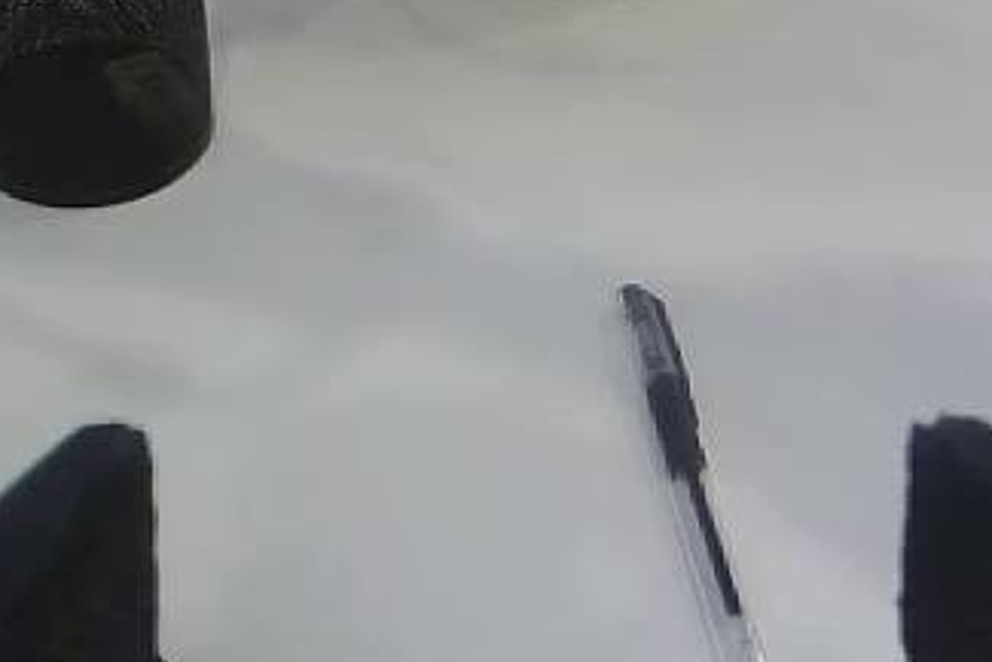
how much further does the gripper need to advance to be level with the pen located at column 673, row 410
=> Roughly 26.9 cm.
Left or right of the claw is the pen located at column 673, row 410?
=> Right.
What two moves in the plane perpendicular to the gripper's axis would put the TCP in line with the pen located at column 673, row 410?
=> Right by 4.4 cm, down by 15.5 cm.
